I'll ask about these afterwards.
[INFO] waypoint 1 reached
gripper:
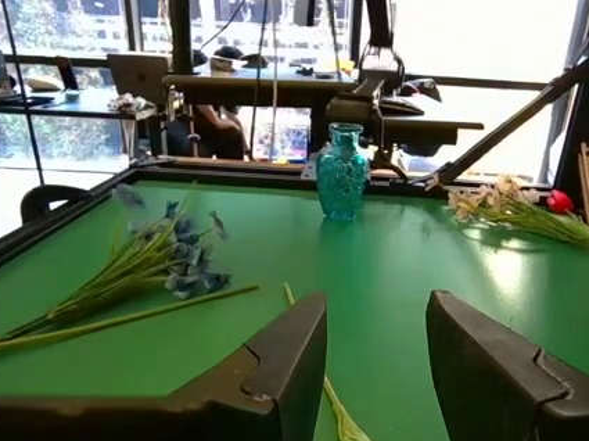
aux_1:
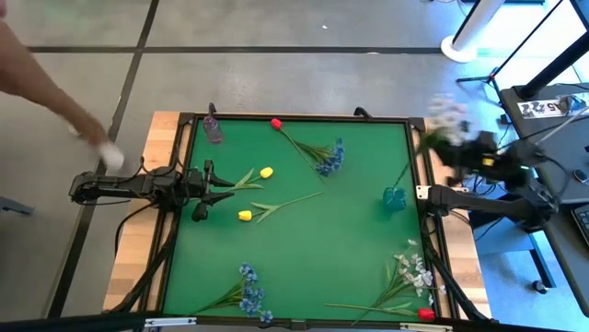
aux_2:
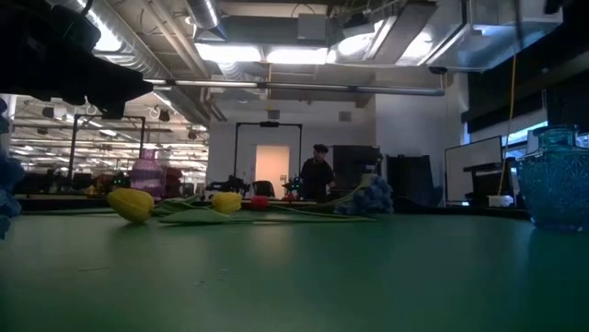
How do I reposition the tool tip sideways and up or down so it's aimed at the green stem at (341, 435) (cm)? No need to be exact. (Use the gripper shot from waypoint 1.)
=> 1 to the left and 16 down
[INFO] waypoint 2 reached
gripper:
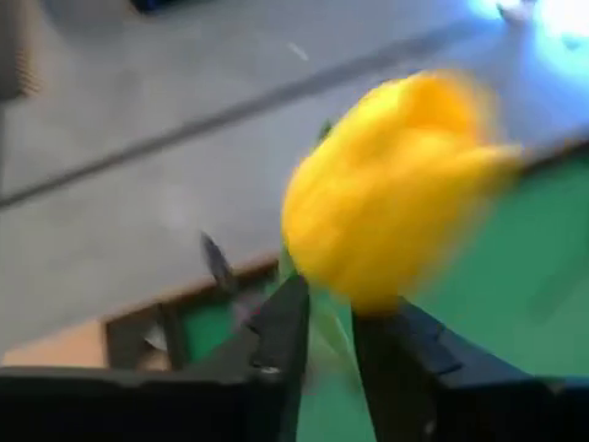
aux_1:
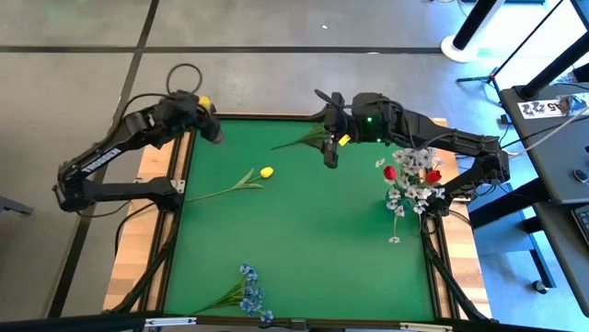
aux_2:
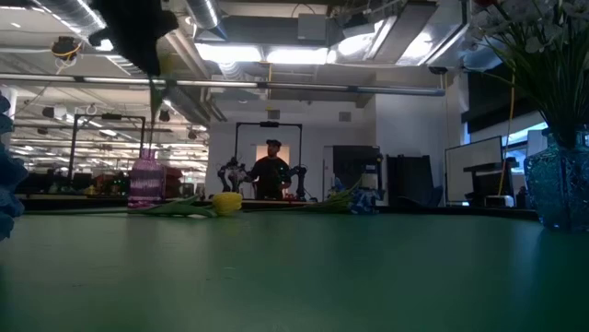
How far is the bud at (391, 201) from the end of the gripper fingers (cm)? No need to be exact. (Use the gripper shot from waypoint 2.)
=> 4
